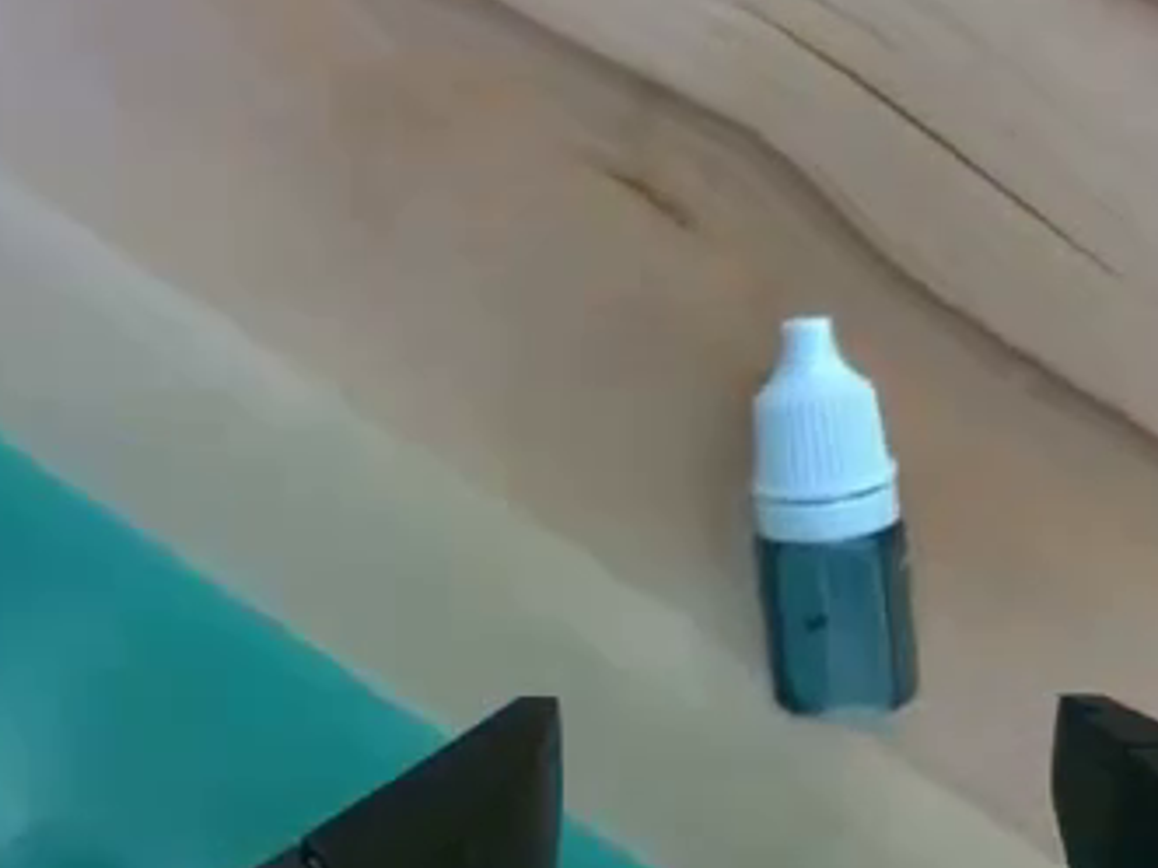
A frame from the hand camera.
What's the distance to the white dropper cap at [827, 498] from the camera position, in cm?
13.2 cm.

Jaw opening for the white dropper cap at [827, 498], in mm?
15 mm.

